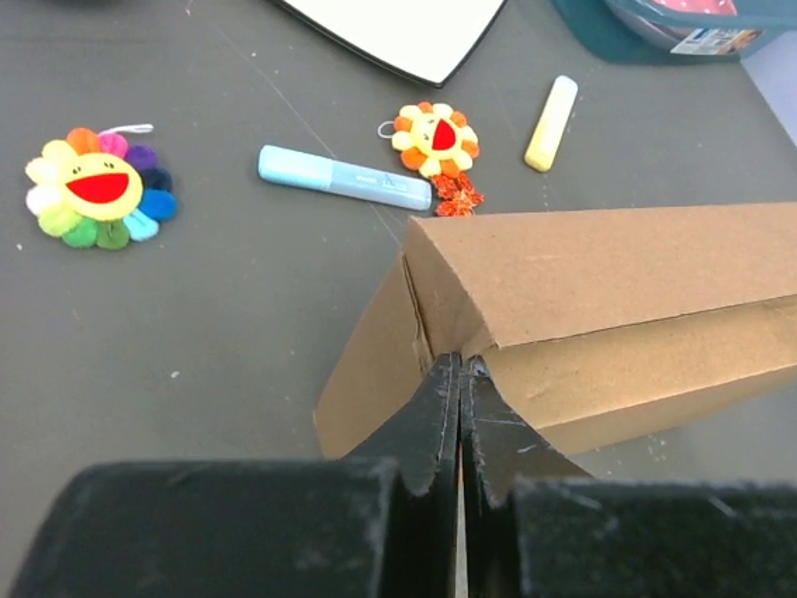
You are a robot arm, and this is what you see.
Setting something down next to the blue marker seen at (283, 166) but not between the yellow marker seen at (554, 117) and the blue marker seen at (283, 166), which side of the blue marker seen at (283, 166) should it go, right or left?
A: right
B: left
B
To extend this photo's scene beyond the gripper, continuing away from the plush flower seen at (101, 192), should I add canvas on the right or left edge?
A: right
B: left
A
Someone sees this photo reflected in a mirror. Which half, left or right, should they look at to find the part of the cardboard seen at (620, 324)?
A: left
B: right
A
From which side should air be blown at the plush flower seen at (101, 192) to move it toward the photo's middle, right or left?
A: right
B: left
B
